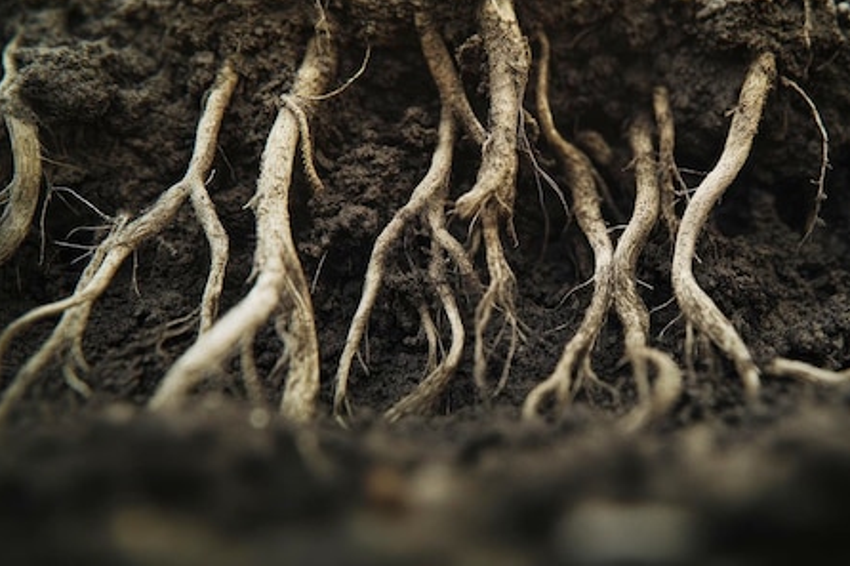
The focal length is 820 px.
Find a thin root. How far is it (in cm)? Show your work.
Location: (271, 263)
Edge pixels: (180, 404), (321, 23)
Span in pixels = √((321 - 180)² + (404 - 23)²) = 406 px
True span ≈ 11.8 cm
Distance from the camera = focal length · true span / span in pixels = 820 · 11.8 / 406 = 23.8 cm
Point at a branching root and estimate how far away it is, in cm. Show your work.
Location: (441, 244)
Edge pixels: (391, 416), (441, 39)
Span in pixels = √((441 - 391)² + (416 - 39)²) = 380 px
True span ≈ 12.5 cm
Distance from the camera = focal length · true span / span in pixels = 820 · 12.5 / 380 = 27.0 cm
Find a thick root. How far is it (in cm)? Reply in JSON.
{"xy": [498, 178], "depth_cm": 26.6}
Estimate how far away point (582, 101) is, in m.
0.305
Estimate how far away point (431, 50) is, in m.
0.288
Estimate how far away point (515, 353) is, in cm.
25.7
